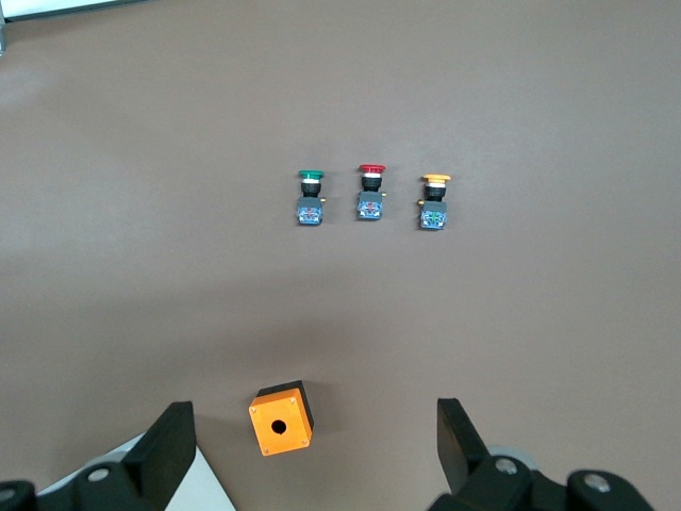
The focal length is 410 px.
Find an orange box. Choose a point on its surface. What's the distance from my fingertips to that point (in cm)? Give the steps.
Where the fingertips would meet: pixel (315, 407), depth: about 16.4 cm
Orange box: pixel (280, 414), depth: about 59.1 cm
Forward = object depth - fingertip depth = 59.1 - 16.4 = 42.7 cm
Right of the fingertips: about -7.9 cm
Down from the fingertips: about 16.7 cm
Distance = sqrt(forward^2 + right^2 + down^2) = sqrt(42.7^2 + (-7.9)^2 + 16.7^2) = 46.5 cm
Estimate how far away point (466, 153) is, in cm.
59.8
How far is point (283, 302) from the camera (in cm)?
63.6
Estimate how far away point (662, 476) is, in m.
0.631
